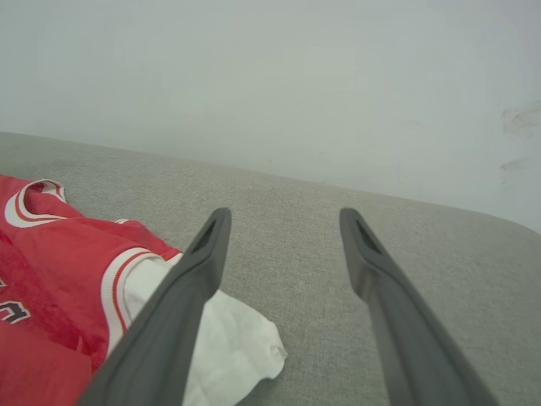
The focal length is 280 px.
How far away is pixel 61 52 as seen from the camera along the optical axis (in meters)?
0.602

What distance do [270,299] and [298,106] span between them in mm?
423

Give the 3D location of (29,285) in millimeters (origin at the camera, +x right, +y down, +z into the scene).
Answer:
(-178, 61, 202)

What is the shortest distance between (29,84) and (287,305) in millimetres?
842

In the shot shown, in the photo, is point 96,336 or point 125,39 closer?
point 96,336

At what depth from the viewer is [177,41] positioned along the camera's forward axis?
53.3cm

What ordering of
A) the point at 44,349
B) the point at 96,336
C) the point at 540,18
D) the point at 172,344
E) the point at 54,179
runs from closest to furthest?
1. the point at 172,344
2. the point at 44,349
3. the point at 96,336
4. the point at 54,179
5. the point at 540,18

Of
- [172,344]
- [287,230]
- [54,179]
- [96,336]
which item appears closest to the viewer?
[172,344]

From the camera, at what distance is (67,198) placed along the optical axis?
315mm

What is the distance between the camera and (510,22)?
397 millimetres

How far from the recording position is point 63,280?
19.0 centimetres

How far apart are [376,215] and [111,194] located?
0.324 meters

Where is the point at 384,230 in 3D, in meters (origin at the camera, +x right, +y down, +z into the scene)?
(0.132, 0.032, 0.315)

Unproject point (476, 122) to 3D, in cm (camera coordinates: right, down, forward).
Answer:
(38.1, -14.9, 48.1)

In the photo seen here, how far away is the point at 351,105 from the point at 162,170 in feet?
1.186

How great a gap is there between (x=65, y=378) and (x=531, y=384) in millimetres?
298

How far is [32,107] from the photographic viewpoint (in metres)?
0.700

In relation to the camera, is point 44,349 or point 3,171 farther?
point 3,171

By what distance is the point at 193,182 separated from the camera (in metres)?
0.373

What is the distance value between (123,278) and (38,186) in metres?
0.216

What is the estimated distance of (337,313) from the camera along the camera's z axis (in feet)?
0.704

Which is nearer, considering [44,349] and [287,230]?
[44,349]

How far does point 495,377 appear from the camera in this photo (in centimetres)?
18.1
